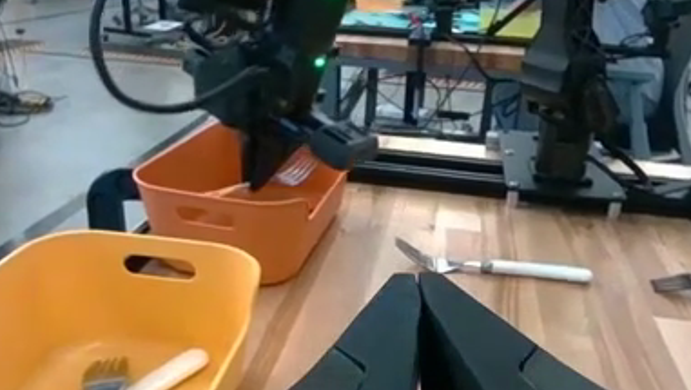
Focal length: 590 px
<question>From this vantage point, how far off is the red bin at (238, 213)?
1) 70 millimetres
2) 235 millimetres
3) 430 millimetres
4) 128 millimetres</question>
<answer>3</answer>
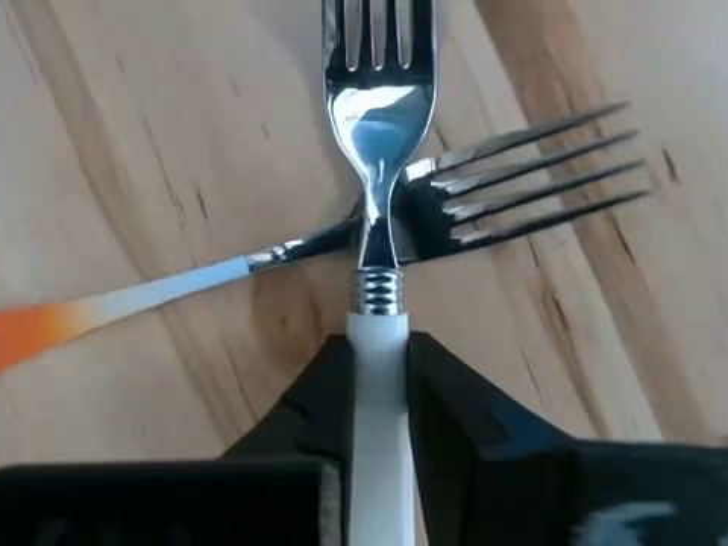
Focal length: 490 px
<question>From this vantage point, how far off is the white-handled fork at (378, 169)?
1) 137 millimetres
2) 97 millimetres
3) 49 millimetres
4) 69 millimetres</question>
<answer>2</answer>
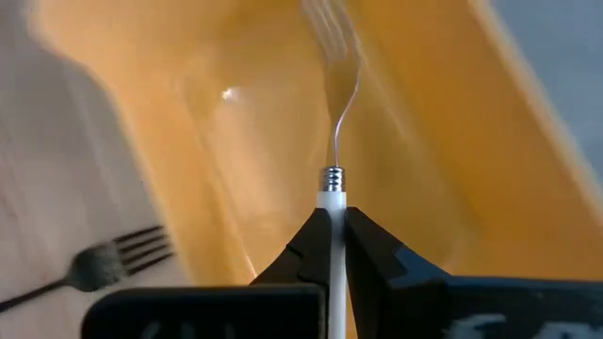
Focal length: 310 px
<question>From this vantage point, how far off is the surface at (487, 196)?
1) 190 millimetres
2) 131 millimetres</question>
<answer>2</answer>
